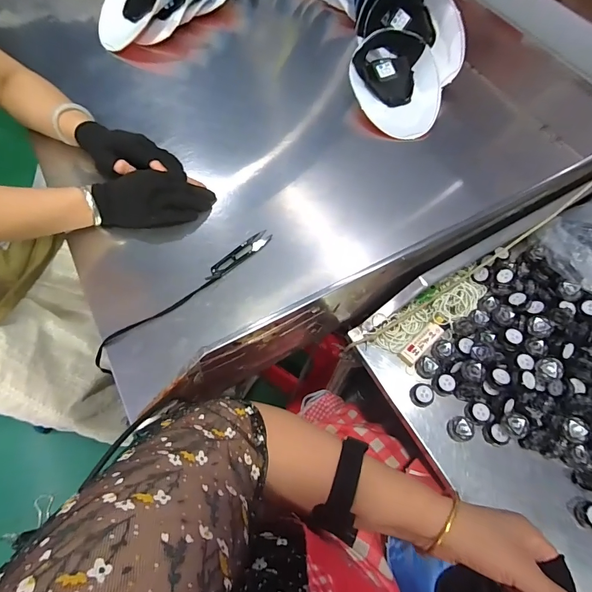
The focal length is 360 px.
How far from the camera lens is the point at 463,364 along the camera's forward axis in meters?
0.442

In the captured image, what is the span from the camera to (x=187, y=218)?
0.539m

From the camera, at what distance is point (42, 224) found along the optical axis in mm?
480

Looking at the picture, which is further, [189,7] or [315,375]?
[315,375]

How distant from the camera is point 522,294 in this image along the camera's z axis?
47.5 cm

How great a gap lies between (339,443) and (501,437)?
0.215 metres

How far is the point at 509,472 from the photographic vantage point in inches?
16.42

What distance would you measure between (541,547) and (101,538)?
342 millimetres

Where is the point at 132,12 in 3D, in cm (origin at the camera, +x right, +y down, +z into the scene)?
(-32.5, -56.4, 71.7)

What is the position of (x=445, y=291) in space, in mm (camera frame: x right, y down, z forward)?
(203, -6, 489)

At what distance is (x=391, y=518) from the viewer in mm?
309

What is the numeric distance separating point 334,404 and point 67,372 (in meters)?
0.515

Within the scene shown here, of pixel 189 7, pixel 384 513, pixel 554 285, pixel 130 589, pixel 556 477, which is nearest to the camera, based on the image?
pixel 130 589

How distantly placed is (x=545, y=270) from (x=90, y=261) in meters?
0.647

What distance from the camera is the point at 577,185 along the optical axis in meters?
0.498

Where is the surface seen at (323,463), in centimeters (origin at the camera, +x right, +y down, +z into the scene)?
(2.5, 14.9, 32.1)

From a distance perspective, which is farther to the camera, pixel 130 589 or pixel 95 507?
pixel 95 507

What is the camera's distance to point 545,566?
11.45 inches

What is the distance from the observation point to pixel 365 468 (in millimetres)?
323

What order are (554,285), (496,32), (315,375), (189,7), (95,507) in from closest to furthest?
(95,507), (554,285), (496,32), (189,7), (315,375)

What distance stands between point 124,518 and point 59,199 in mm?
451

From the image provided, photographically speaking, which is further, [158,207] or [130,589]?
[158,207]

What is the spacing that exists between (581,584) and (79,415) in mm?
769
